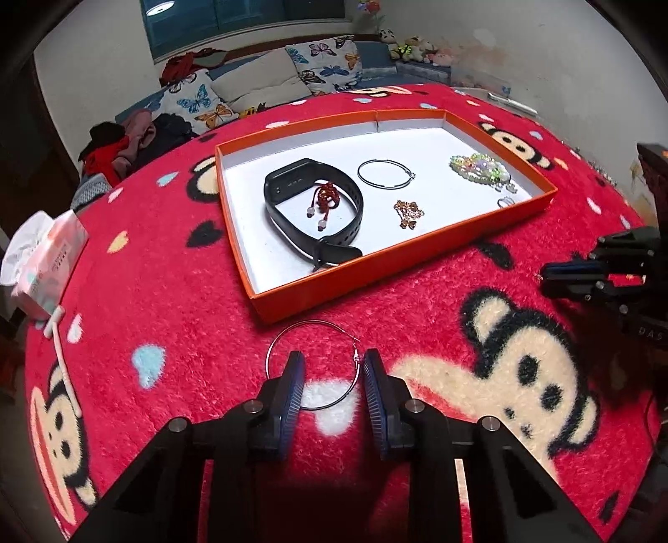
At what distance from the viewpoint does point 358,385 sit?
0.402 ft

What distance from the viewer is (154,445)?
54mm

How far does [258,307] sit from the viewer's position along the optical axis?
120mm

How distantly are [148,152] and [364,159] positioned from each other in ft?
4.231

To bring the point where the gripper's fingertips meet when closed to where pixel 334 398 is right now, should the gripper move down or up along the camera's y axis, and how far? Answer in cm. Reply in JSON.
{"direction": "down", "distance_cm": 1.9}

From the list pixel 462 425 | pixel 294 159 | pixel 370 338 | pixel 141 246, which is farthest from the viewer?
pixel 294 159

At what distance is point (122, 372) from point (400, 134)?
36.2cm

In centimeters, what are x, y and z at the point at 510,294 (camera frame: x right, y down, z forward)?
(12.0, 0.2, 14.5)

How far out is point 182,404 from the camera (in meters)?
0.118

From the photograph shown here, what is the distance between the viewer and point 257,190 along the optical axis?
0.669 ft

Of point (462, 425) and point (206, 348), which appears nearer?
point (462, 425)

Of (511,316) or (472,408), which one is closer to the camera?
(472,408)

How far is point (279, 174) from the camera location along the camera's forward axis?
174 mm

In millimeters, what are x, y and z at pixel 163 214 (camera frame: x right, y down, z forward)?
(-172, -77, 208)

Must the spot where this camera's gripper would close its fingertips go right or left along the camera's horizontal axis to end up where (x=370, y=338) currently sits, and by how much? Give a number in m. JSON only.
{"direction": "right", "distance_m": 0.019}

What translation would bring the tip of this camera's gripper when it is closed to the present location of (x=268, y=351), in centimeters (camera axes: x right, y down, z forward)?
(-3.6, -0.2, 0.3)

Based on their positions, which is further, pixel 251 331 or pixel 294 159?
pixel 294 159

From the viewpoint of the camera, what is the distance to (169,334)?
5.54 inches

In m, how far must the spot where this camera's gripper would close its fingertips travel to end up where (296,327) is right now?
0.028

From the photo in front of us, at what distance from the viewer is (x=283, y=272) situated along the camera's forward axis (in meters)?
0.158

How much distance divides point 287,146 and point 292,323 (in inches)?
7.71

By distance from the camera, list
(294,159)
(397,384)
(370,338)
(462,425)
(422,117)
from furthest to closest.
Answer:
1. (422,117)
2. (294,159)
3. (370,338)
4. (397,384)
5. (462,425)

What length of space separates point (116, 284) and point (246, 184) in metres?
0.151

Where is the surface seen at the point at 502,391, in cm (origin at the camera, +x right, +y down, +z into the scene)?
(9.3, 5.6, 11.3)

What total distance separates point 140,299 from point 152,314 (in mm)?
23

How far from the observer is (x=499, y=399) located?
0.111 meters

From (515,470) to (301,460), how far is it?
0.093 metres
